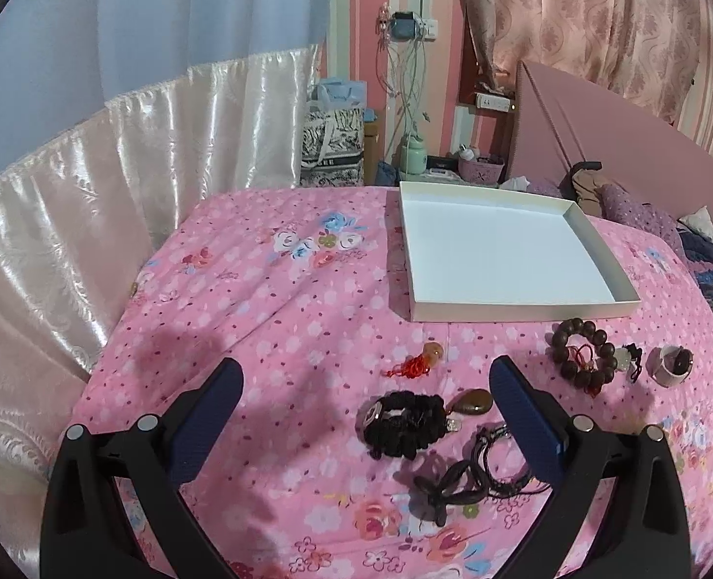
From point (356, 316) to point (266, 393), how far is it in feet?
0.392

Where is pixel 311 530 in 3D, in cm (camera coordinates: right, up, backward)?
(-3.5, -18.3, -17.2)

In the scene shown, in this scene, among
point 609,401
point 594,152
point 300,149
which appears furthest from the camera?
point 594,152

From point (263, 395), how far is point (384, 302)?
15.7 centimetres

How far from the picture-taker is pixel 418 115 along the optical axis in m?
1.073

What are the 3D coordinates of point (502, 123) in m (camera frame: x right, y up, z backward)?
(0.629, 0.712, -1.050)

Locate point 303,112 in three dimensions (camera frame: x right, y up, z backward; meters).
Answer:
(-0.129, 0.418, -0.619)

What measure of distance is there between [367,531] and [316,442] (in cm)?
8.6

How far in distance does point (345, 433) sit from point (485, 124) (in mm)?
1311

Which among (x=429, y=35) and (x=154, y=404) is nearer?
(x=154, y=404)

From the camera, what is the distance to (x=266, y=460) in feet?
0.682

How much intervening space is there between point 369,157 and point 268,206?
645mm

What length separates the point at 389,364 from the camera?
10.83 inches

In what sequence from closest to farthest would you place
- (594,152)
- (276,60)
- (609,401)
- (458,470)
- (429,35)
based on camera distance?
(458,470) → (609,401) → (276,60) → (429,35) → (594,152)

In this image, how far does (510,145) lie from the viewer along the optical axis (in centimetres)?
101.3

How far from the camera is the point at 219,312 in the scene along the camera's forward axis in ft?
0.994

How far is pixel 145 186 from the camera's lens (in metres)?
0.345

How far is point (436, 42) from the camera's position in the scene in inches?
32.96

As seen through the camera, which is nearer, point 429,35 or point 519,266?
point 519,266

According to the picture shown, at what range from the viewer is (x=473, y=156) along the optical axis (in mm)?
1106

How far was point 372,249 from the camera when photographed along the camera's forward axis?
37.3 centimetres

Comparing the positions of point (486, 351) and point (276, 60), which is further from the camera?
point (276, 60)

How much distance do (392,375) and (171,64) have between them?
0.478m
